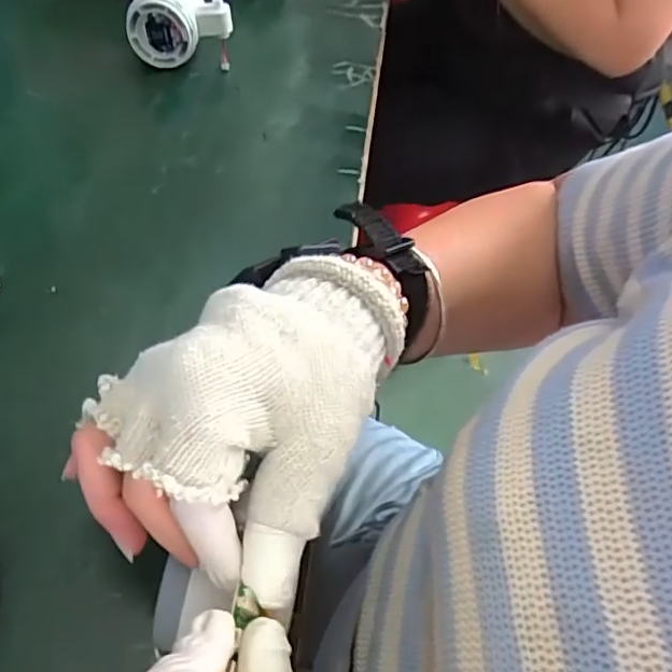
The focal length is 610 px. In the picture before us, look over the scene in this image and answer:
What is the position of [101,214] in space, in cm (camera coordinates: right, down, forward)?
(-17.2, -8.7, 42.2)

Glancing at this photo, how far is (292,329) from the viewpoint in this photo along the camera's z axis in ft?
0.73

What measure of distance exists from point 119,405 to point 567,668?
6.81 inches

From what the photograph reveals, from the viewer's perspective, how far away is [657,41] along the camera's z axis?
72.2cm

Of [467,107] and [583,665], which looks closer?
[583,665]

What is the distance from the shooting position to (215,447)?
0.20 metres

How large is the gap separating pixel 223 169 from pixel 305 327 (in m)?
0.29

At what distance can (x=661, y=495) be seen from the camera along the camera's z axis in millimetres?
190

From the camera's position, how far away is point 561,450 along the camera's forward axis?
210 millimetres

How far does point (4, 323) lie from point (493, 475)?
0.30 m

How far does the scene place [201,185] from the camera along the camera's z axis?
45.8cm

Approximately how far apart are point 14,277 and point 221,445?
0.839 ft

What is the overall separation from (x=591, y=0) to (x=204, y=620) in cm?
73.2

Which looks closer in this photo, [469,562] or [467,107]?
[469,562]

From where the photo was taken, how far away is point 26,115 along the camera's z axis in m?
0.47

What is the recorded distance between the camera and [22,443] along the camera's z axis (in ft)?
1.02

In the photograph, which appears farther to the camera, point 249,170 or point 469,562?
point 249,170

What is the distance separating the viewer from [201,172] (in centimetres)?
46.3

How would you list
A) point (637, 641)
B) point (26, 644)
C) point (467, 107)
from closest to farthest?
point (637, 641) → point (26, 644) → point (467, 107)

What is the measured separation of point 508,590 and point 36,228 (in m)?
0.37

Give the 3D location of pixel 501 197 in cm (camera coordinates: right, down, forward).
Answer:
(8.8, -7.6, 36.5)

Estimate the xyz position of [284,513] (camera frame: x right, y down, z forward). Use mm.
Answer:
(-20, 62, 208)

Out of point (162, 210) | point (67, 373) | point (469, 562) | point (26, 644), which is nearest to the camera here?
point (469, 562)
